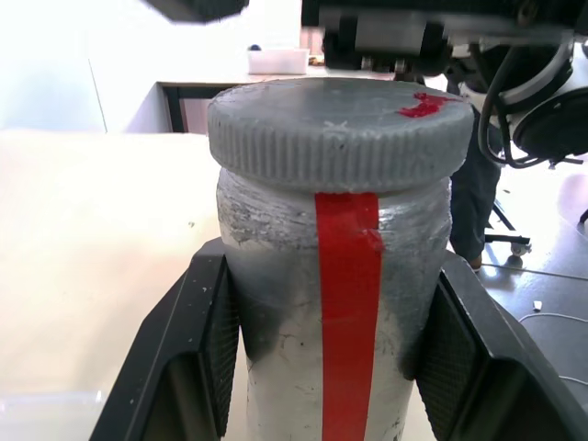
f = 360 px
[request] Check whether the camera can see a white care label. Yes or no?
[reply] No.
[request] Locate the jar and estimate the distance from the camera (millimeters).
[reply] 334,303, 62 mm
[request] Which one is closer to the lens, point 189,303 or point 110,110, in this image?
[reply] Point 189,303.
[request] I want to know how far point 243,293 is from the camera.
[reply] ~71 mm.
